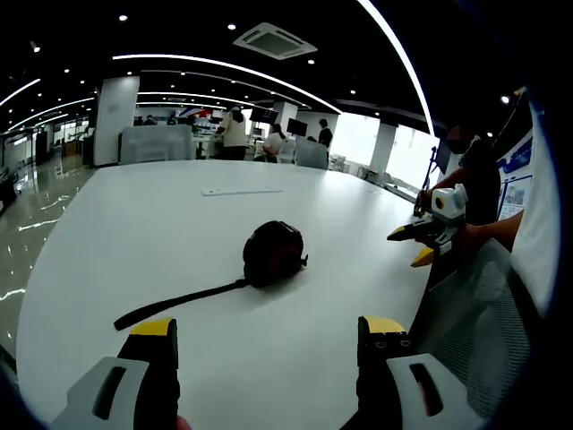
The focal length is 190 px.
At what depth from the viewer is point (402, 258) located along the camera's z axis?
0.424 meters

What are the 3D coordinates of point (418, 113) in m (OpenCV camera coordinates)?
(3.667, -2.934, 3.223)

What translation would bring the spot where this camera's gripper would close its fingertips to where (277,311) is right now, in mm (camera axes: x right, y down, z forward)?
(-3, 50, 113)

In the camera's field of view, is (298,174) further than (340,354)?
Yes

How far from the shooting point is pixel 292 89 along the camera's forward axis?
5015 mm

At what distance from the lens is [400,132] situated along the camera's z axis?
14.681ft

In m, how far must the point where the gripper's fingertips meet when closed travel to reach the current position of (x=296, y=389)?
0.104

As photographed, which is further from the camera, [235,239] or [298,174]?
[298,174]

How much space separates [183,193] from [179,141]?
67.2 centimetres

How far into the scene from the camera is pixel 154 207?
0.403 meters

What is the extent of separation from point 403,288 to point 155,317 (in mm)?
420

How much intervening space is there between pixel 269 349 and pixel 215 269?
14.7cm

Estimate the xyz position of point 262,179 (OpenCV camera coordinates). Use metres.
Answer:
(-0.063, -0.208, 0.822)

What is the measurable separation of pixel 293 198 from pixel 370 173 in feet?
17.053

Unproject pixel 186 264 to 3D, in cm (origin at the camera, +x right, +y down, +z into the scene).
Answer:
(-13.9, 5.8, 26.6)

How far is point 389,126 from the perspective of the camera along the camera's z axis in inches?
184.18

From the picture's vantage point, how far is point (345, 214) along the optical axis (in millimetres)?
625

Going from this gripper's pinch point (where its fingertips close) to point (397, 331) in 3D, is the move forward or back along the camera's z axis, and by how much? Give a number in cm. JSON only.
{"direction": "back", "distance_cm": 4.1}

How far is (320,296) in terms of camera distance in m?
0.265

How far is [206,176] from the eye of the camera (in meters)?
0.712

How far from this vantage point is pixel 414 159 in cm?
424.8

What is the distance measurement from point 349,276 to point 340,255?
67 millimetres

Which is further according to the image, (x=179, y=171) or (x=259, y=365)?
(x=179, y=171)

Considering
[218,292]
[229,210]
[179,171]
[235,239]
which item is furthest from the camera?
[179,171]

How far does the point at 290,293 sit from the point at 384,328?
0.628 feet

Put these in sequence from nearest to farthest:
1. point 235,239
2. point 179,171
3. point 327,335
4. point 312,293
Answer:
point 327,335
point 312,293
point 235,239
point 179,171

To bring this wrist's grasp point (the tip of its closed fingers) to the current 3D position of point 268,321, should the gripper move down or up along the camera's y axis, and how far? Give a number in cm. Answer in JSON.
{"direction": "down", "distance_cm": 5.6}
